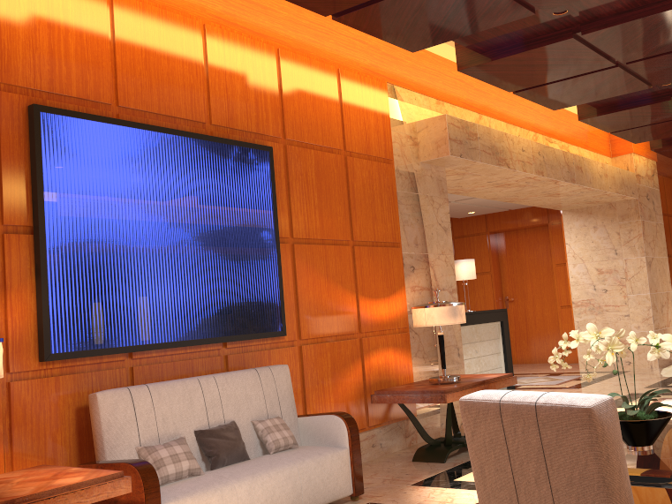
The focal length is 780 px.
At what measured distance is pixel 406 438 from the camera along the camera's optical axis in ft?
23.6

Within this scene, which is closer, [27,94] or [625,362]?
[27,94]

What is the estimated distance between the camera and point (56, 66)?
4666 mm

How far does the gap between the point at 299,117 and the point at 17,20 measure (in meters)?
2.47

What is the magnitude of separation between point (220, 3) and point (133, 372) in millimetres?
2828

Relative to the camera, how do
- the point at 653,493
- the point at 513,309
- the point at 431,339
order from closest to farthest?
the point at 653,493
the point at 431,339
the point at 513,309

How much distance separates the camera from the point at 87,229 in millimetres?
4652

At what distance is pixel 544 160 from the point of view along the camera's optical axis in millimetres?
9641

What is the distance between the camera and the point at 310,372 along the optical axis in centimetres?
616

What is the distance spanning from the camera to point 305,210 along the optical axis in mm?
6341

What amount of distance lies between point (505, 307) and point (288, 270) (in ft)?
34.4

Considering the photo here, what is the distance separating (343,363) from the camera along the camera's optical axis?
6.50 meters

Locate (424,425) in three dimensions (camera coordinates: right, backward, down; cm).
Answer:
(84, -744, 165)

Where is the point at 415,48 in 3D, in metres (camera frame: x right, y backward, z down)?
(0.63, -6.12, -1.60)

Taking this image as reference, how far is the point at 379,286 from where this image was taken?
7044 mm

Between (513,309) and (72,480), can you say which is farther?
(513,309)

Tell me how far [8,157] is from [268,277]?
210cm

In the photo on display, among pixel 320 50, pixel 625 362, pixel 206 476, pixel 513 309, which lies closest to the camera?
pixel 206 476

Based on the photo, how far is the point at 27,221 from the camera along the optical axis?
4.41 m

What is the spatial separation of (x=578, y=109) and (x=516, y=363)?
25.3ft

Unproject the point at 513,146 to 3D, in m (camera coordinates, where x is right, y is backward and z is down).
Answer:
(2.05, -8.96, -1.22)

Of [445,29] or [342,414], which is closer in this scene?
[342,414]

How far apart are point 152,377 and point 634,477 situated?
117 inches
